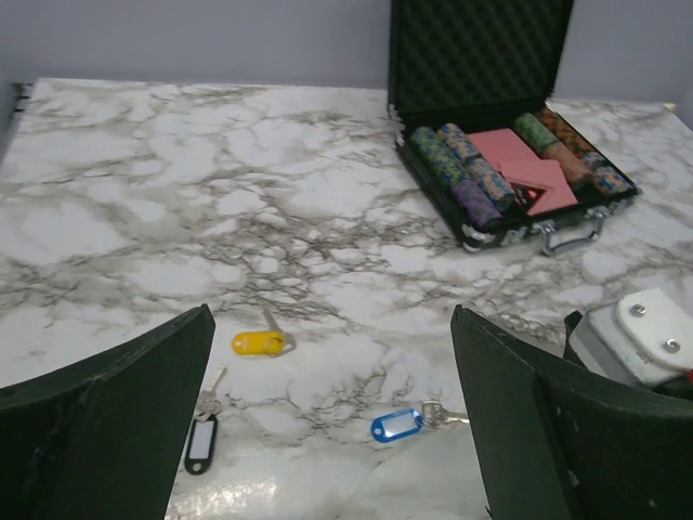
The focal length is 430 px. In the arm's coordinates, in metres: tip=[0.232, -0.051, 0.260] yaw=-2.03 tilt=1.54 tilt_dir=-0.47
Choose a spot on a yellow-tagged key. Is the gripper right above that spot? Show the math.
Yellow-tagged key: pixel (263, 341)
Where the gripper would land: (295, 475)
Offset right in the picture ≈ -0.038 m
Offset up in the picture ≈ 0.114 m
Picture right, in the arm's axes = (cos(yaw), sin(yaw)) = (cos(-2.03), sin(-2.03)) = (-0.443, -0.896)
Picture up, in the arm's axes = (-sin(yaw), cos(yaw)) = (0.896, -0.443)
Move = offset right × picture right + offset up × picture up = -0.038 × (-0.443, -0.896) + 0.114 × (0.896, -0.443) = (0.119, -0.016) m
Target = tip + move = (0.232, -0.051) + (0.119, -0.016) = (0.351, -0.067) m
Distance to move = √(0.119² + (-0.016)²) = 0.120 m
Lined up (within 0.02 m)? 0.120 ≥ 0.02, so no
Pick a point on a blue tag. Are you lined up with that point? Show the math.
Blue tag: pixel (397, 425)
Where the gripper would land: (295, 475)
Offset right in the picture ≈ 0.088 m
Offset up in the picture ≈ 0.043 m
Picture right, in the arm's axes = (cos(yaw), sin(yaw)) = (cos(-2.03), sin(-2.03)) = (-0.443, -0.896)
Picture up, in the arm's axes = (-sin(yaw), cos(yaw)) = (0.896, -0.443)
Move = offset right × picture right + offset up × picture up = 0.088 × (-0.443, -0.896) + 0.043 × (0.896, -0.443) = (0.000, -0.098) m
Target = tip + move = (0.232, -0.051) + (0.000, -0.098) = (0.232, -0.149) m
Distance to move = √(0.000² + (-0.098)²) = 0.098 m
Lined up (within 0.02 m)? 0.098 ≥ 0.02, so no
